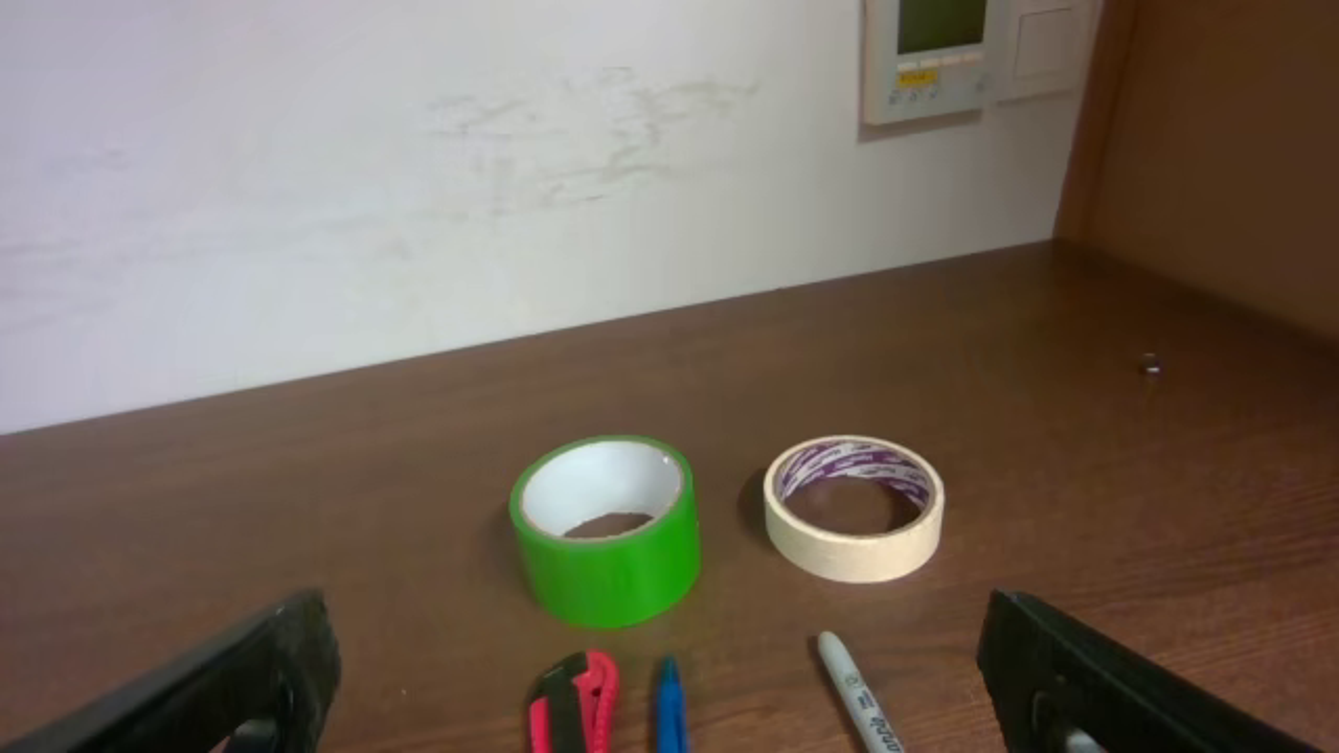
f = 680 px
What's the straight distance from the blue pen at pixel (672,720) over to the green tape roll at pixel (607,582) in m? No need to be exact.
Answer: 0.07
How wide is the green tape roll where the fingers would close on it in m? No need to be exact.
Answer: 0.08
